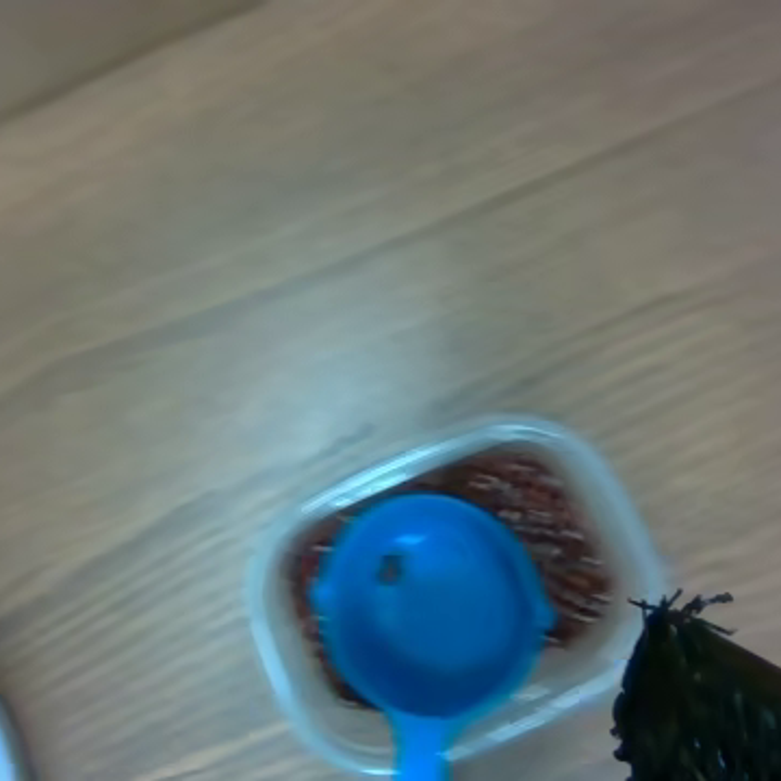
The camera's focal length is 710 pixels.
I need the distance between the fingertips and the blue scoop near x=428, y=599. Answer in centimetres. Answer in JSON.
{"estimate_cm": 22.7}
